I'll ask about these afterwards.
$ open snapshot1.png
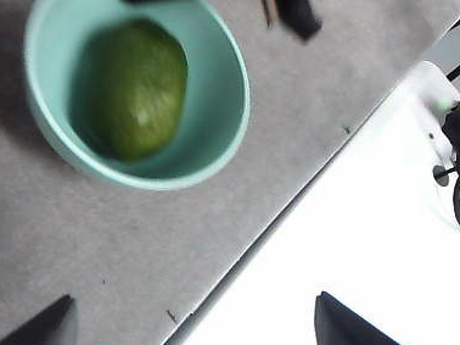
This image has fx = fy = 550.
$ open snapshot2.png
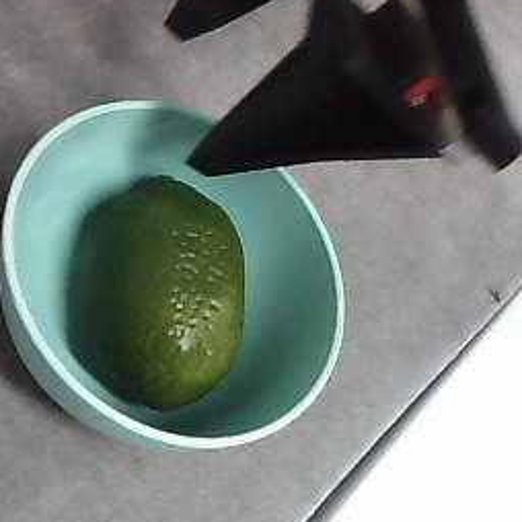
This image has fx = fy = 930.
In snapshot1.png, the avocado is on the left.
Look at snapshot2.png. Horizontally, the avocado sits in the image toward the left.
